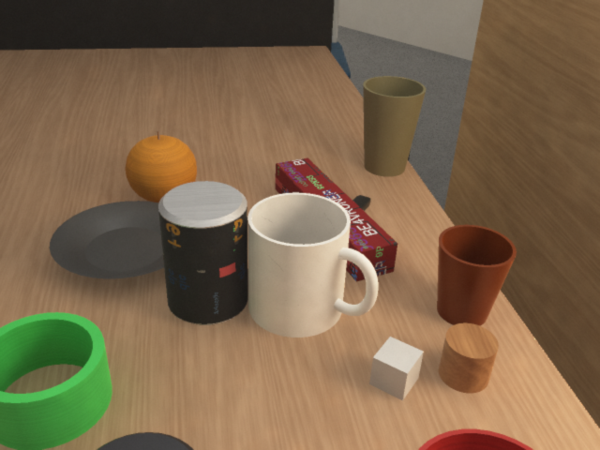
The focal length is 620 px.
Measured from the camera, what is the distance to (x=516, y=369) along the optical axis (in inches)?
20.51

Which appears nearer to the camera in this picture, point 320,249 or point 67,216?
point 320,249

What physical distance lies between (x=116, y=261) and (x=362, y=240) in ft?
0.81

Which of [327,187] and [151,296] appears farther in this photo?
[327,187]

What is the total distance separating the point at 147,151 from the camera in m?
0.69

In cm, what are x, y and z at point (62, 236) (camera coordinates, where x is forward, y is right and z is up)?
(63.5, -24.3, -1.2)

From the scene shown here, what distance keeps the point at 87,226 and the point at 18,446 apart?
0.905 ft

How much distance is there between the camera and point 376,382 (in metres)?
0.50

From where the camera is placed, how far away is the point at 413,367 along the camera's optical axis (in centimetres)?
48.3

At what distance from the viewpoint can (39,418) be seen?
42.2 cm

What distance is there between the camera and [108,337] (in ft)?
1.75

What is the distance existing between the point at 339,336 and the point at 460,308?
110mm

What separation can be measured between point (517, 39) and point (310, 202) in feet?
2.73

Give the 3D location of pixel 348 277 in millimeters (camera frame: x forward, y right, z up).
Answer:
(622, 48, -52)

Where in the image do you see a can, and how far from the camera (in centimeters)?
[204, 251], 50.6 centimeters

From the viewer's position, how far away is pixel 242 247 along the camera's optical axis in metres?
0.53

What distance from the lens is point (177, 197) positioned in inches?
20.64

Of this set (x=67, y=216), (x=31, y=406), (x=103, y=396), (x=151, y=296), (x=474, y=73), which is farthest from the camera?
(x=474, y=73)
